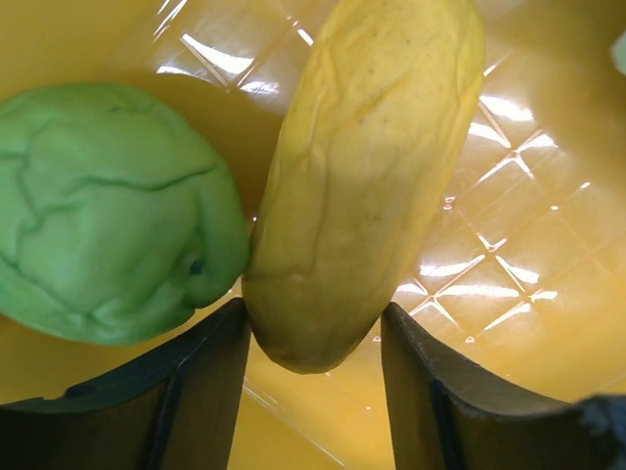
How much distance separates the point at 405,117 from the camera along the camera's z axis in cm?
9.1

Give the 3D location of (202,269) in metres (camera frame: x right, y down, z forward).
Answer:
(-0.027, 0.009, 0.105)

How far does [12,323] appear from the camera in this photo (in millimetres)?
131

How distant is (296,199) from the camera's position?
0.339 feet

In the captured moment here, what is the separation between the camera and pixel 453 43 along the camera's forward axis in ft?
0.292

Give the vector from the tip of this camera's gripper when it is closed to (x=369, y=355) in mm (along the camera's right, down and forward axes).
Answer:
(22, 24, 23)

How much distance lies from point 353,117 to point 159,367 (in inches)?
2.60

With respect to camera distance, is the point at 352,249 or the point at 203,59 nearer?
the point at 352,249

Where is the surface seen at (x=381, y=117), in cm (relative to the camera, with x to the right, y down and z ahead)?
(1.5, -2.6, 9.1)

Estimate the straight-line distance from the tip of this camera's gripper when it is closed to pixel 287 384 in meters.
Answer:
0.051

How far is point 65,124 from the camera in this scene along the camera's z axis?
9.0cm

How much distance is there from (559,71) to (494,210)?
4.7cm

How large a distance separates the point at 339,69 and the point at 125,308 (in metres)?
0.070

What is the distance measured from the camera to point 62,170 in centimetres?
8.7

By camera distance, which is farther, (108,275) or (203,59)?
(203,59)

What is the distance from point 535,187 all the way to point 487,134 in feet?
0.084

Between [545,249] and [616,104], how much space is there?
52 mm

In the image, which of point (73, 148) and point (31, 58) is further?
point (31, 58)

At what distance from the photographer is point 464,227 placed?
14.6cm

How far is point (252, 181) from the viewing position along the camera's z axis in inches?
5.71

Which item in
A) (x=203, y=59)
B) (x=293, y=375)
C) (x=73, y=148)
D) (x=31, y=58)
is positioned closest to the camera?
(x=73, y=148)

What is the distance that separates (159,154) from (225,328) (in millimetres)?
47

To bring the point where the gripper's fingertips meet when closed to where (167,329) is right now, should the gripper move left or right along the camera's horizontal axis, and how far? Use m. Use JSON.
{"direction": "left", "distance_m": 0.037}

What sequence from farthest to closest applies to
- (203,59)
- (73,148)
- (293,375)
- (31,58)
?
1. (293,375)
2. (203,59)
3. (31,58)
4. (73,148)

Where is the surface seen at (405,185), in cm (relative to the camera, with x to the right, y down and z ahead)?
(2.2, -1.2, 9.8)

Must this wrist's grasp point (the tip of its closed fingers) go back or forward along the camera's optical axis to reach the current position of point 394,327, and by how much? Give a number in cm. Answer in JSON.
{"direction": "back", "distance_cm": 3.5}

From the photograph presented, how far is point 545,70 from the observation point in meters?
0.123
